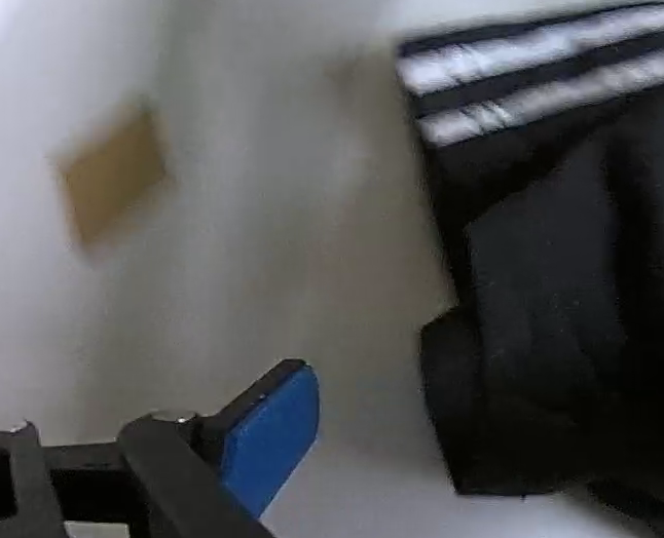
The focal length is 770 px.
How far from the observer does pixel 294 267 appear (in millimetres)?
198

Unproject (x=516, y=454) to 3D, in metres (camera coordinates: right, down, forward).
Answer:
(0.036, 0.038, 0.150)

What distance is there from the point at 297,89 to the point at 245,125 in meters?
0.019

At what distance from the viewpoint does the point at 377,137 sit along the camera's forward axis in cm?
20.0

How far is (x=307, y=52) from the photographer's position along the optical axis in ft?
0.729

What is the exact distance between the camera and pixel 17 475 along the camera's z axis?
91mm

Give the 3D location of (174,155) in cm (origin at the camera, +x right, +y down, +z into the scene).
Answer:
(-5.0, -3.4, 23.4)

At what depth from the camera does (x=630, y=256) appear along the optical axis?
0.155m

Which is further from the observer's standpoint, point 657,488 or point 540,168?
point 540,168

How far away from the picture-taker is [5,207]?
0.828ft

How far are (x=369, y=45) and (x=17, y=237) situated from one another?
135mm

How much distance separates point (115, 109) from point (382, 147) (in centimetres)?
10.8

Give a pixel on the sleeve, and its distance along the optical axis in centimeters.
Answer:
(605, 141), 16.2 centimeters

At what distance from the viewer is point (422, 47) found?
196 millimetres

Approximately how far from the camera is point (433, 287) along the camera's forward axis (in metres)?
0.179

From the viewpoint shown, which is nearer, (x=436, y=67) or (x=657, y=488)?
(x=657, y=488)

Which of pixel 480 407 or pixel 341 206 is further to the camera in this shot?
pixel 341 206

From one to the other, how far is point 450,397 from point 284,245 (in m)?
0.067
